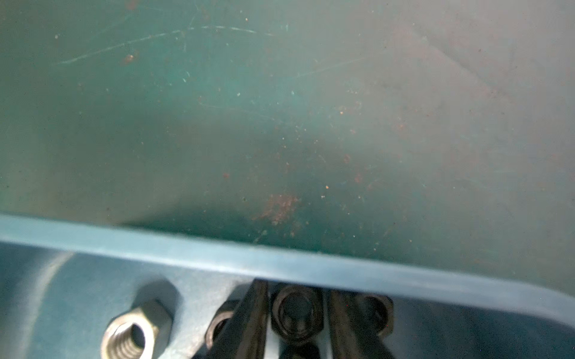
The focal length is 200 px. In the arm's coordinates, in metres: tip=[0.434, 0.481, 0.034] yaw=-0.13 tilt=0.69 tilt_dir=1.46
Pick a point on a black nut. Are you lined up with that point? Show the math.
Black nut: at (296, 302)
Going straight down, the gripper lands at: (293, 290)
Error right in the image ≈ 0.002 m
Error up in the image ≈ -0.006 m
Image right, in the arm's axes = (cos(yaw), sin(yaw)) = (cos(-0.13), sin(-0.13)) = (0.992, -0.130)
Image up, in the arm's axes = (-sin(yaw), cos(yaw)) = (0.130, 0.992)
Move = error right · image right + error up · image up = 0.002 · (0.992, -0.130) + (-0.006) · (0.130, 0.992) = (0.001, -0.006) m
New position = tip + move = (0.434, 0.481) + (0.001, -0.006) = (0.435, 0.475) m
Distance to move = √(0.001² + (-0.006)²) = 0.006 m
Lined up (within 0.02 m)? 0.006 < 0.02, so yes
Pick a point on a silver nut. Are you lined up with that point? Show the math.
Silver nut: at (136, 334)
Going straight down, the gripper lands at: (293, 290)
Error right in the image ≈ -0.076 m
Error up in the image ≈ -0.022 m
Image right, in the arm's axes = (cos(yaw), sin(yaw)) = (cos(-0.13), sin(-0.13)) = (0.992, -0.130)
Image up, in the arm's axes = (-sin(yaw), cos(yaw)) = (0.130, 0.992)
Move = error right · image right + error up · image up = -0.076 · (0.992, -0.130) + (-0.022) · (0.130, 0.992) = (-0.078, -0.012) m
New position = tip + move = (0.434, 0.481) + (-0.078, -0.012) = (0.356, 0.469) m
Distance to move = √((-0.078)² + (-0.012)²) = 0.079 m
Lined up (within 0.02 m)? 0.079 ≥ 0.02, so no
